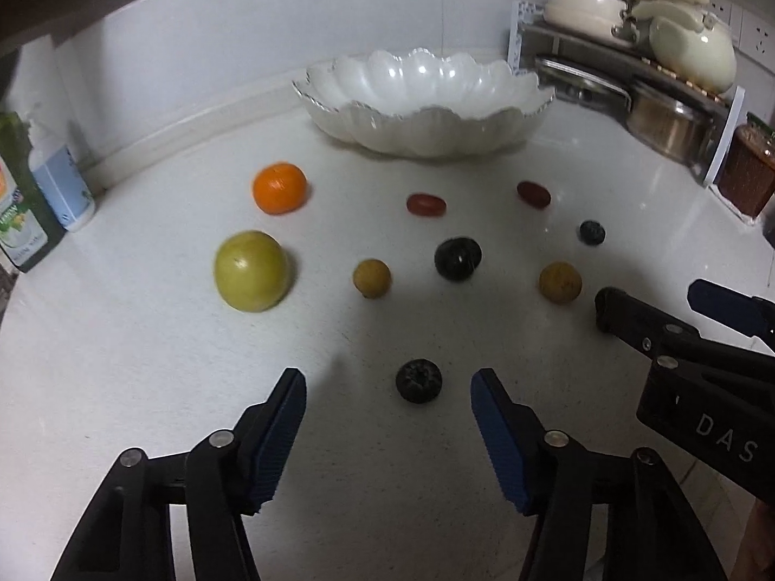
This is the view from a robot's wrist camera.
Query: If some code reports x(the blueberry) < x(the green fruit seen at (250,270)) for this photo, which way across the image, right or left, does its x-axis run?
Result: left
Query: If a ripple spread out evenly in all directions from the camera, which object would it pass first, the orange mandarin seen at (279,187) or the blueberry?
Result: the blueberry
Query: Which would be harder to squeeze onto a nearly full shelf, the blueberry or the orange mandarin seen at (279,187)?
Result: the orange mandarin
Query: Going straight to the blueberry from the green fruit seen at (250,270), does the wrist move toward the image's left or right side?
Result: right
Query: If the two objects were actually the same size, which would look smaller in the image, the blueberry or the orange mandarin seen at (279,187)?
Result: the orange mandarin
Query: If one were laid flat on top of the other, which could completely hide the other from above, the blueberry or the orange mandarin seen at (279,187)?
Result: the orange mandarin
